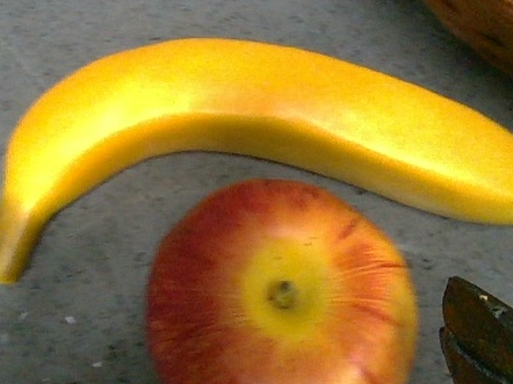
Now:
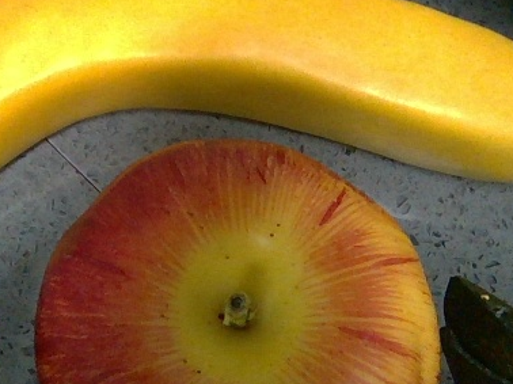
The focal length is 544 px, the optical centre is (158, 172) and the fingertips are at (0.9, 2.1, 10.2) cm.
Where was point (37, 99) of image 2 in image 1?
[126, 139]
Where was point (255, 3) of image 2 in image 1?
[294, 78]
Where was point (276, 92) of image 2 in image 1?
[306, 145]
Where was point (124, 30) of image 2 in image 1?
[196, 92]
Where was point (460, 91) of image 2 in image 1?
[444, 152]
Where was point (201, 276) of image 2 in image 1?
[262, 268]
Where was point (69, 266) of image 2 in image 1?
[174, 258]
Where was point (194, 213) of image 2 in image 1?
[257, 227]
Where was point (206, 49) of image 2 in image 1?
[257, 110]
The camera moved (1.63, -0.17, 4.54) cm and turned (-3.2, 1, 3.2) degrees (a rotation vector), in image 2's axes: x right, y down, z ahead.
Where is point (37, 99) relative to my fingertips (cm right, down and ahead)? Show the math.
Same point in image 1: (126, 139)
Lens distortion: small
Without the rotation = (126, 139) rotated by (3.2, -1, -3.2) degrees = (114, 110)
Parallax in x = 114 - 37 = 77 px
Pixels from centre = 114 - 158 = -44 px
Depth = (focal length * move right - pixels from centre * move ahead) / parallax = (544 * 1.63 - (-44) * 4.54) / 77 = (886.72 - (-199.76)) / 77 = 1086.48 / 77 = 14.1 cm
Right of the camera = (x - centre x) * depth / focal length = (37 - 158) * 14.1 / 544 = -3.1 cm
Down from the camera = (y - centre y) * depth / focal length = (99 - 172) * 14.1 / 544 = -1.9 cm
From the fingertips = (right, down, depth) - fingertips = (-3.1, -1.9, 14.1) - (0.9, 2.1, 10.2) = (-4.0, -4.0, 3.9) cm
Between the fingers? no
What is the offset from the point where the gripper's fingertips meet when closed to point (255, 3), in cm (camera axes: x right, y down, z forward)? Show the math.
Same point in image 1: (294, 78)
Lens distortion: small
Without the rotation = (294, 78) rotated by (3.2, -1, -3.2) degrees = (279, 40)
Parallax in y = 40 - 3 = 37 px
Pixels from centre = 40 - 172 = -132 px
Depth = (focal length * move down - pixels from centre * move ahead) / parallax = (544 * (-0.17) - (-132) * 4.54) / 37 = (-92.48 - (-599.28)) / 37 = 506.8 / 37 = 13.7 cm
Right of the camera = (x - centre x) * depth / focal length = (255 - 158) * 13.7 / 544 = 2.4 cm
Down from the camera = (y - centre y) * depth / focal length = (3 - 172) * 13.7 / 544 = -4.3 cm
From the fingertips = (right, down, depth) - fingertips = (2.4, -4.3, 13.7) - (0.9, 2.1, 10.2) = (1.5, -6.4, 3.5) cm
Between the fingers? no
